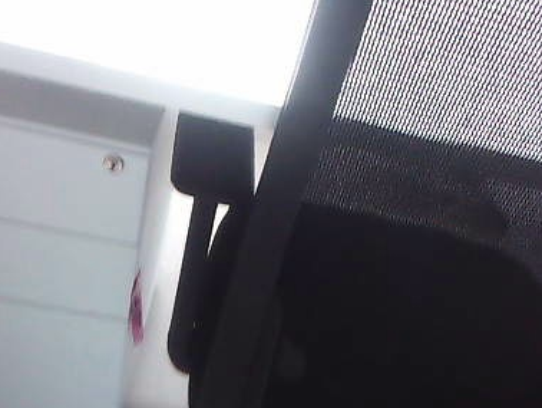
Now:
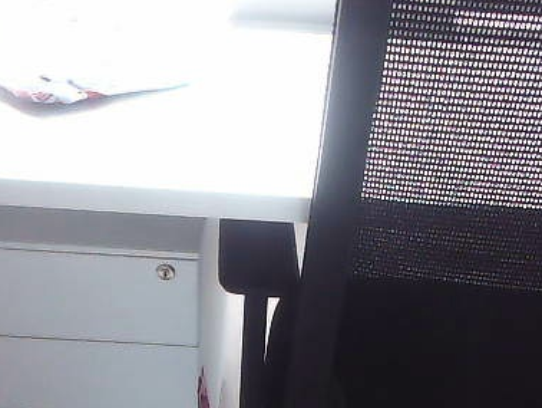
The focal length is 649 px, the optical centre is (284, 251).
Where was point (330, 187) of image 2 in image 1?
[304, 95]
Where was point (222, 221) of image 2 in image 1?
[181, 116]
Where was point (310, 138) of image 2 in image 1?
[286, 44]
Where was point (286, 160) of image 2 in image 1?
[258, 62]
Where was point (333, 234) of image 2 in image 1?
[298, 146]
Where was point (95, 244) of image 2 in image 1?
[40, 123]
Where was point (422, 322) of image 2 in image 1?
[371, 250]
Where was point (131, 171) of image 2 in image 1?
[91, 44]
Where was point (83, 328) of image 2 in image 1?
[18, 210]
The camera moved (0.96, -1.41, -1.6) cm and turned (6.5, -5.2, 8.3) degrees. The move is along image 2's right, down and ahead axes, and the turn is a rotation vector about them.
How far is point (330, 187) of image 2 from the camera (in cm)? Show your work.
In image 1: (304, 95)
Lens distortion: small
Corrected for the turn = (304, 95) rotated by (-6.5, 5.2, -8.3) degrees = (345, 165)
Disparity in y = 165 - 187 = -22 px
Pixels from centre = 165 - 251 = -86 px
Depth = (focal length * move down - pixels from centre * move ahead) / disparity = (649 * (-1.41) - (-86) * (-1.6)) / (-22) = (-915.09 - 137.6) / (-22) = -1052.69 / (-22) = 47.8 cm
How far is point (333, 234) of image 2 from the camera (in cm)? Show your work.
In image 1: (298, 146)
Lens distortion: small
Corrected for the turn = (298, 146) rotated by (-6.5, 5.2, -8.3) degrees = (347, 215)
Disparity in y = 215 - 234 = -19 px
Pixels from centre = 215 - 251 = -36 px
Depth = (focal length * move down - pixels from centre * move ahead) / disparity = (649 * (-1.41) - (-36) * (-1.6)) / (-19) = (-915.09 - 57.6) / (-19) = -972.69 / (-19) = 51.2 cm
